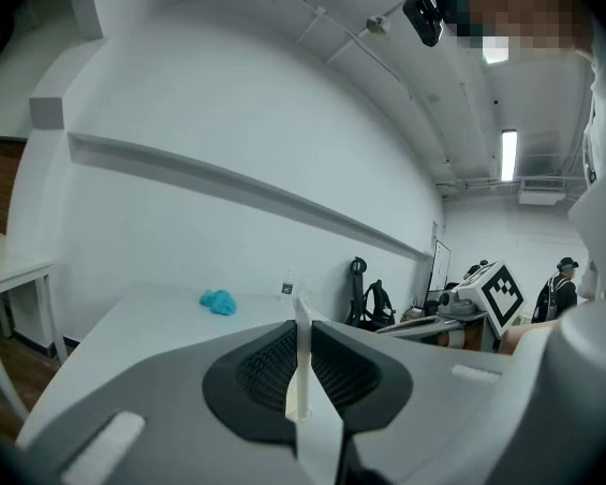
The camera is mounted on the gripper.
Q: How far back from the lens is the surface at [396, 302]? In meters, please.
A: ~2.36 m
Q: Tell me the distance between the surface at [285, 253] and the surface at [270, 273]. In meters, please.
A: ~0.19 m
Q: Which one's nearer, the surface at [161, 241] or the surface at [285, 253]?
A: the surface at [161, 241]
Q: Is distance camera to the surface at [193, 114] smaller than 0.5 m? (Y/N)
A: N
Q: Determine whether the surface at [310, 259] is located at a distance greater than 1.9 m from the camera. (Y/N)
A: N
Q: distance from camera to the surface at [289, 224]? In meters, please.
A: ~1.25 m
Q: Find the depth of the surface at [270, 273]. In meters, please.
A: ~1.19 m
